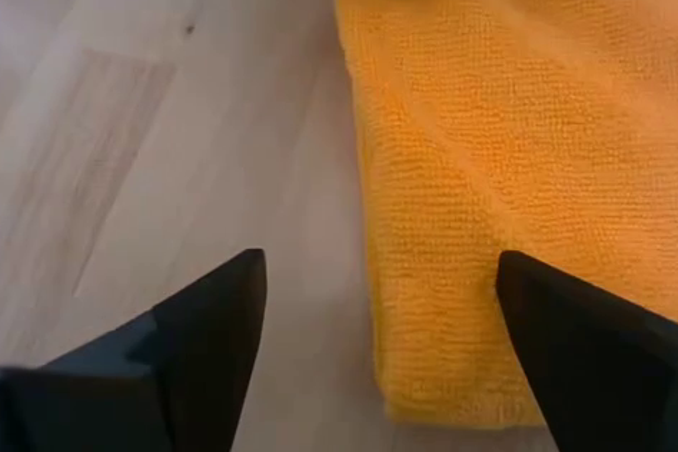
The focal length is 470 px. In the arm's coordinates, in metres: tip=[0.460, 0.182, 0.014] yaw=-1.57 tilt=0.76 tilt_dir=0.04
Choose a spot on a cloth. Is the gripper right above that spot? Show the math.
Cloth: at (575, 69)
Where the gripper would land: (389, 288)
Error right in the image ≈ 0.061 m
Error up in the image ≈ 0.069 m
Image right, in the arm's axes = (cos(yaw), sin(yaw)) = (cos(-1.57), sin(-1.57)) = (0.001, -1.000)
Image up, in the arm's axes = (-sin(yaw), cos(yaw)) = (1.000, 0.001)
Move = error right × image right + error up × image up = 0.061 × (0.001, -1.000) + 0.069 × (1.000, 0.001) = (0.069, -0.061) m
Goal = tip + move = (0.460, 0.182) + (0.069, -0.061) = (0.529, 0.121) m
Distance to move = √(0.069² + (-0.061)²) = 0.092 m
Lined up (within 0.02 m)? 0.092 ≥ 0.02, so no
